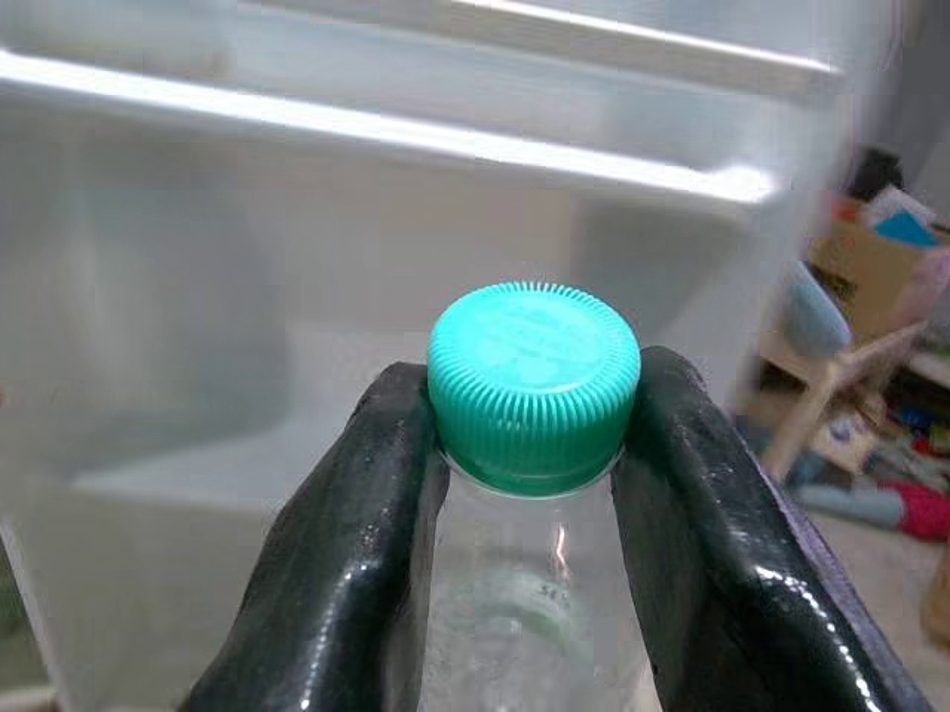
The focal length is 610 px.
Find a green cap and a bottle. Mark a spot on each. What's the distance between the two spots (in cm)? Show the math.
Green cap: pixel (532, 362), depth ≈ 8.1 cm
Bottle: pixel (520, 416), depth ≈ 7.6 cm
Difference across the image ≈ 0.7 cm
Depth difference = 8.1 − 7.6 = 0.5 cm
Total distance = √(difference across the image² + depth difference²) = √(0.7² + 0.5²) = 0.9 cm
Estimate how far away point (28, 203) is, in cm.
26.7
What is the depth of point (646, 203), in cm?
26.0
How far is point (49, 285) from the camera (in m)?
0.29
